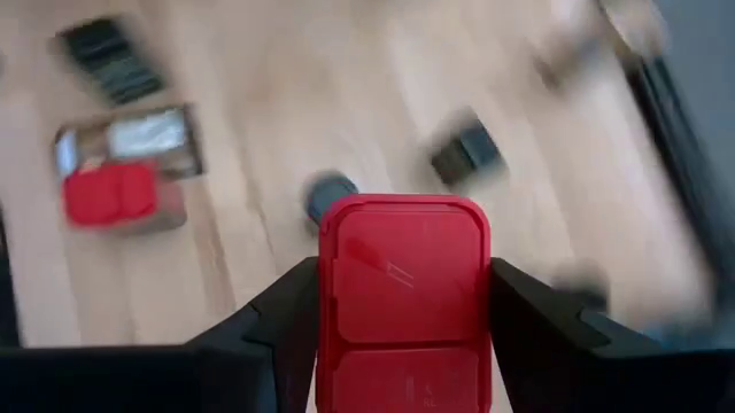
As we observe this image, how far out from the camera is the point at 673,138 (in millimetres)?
456

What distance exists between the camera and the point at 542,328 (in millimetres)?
74

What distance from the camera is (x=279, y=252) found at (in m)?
0.378

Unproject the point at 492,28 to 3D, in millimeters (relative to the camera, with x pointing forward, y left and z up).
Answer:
(462, -153, 225)

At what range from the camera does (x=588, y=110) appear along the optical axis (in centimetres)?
46.2

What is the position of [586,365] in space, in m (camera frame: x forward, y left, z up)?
(0.061, -0.036, -0.026)

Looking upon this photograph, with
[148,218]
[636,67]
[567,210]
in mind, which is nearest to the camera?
[148,218]

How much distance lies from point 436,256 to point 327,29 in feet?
1.326

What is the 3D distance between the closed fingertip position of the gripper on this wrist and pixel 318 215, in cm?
18.6

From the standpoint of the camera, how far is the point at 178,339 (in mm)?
351

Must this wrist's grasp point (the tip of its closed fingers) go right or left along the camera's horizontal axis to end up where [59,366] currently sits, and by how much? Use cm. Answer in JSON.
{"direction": "left", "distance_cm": 4.1}

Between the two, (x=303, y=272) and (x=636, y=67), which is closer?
(x=303, y=272)

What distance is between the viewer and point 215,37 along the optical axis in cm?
40.7

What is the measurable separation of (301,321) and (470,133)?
30.1 centimetres

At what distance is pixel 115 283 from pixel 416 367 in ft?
1.194

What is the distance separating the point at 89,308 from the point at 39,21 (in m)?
0.300

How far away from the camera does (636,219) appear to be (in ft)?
1.462

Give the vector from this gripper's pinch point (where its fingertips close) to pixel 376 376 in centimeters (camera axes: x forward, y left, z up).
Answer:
(-1.7, 0.9, -2.3)

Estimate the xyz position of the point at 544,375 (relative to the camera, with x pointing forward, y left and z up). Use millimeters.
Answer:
(74, -35, -34)

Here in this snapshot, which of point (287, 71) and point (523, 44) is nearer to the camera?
point (287, 71)

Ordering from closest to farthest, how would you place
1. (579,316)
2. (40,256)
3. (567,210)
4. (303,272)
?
(579,316) → (303,272) → (40,256) → (567,210)

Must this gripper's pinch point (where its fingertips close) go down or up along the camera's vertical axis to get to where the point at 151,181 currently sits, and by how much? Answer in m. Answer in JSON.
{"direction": "up", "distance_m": 0.039}

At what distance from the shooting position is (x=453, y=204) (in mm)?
100

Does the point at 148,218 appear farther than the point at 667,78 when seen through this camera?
No

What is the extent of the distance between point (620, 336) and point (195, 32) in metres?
0.466

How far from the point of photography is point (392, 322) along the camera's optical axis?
0.305 ft

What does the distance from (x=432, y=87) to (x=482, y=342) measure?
386mm
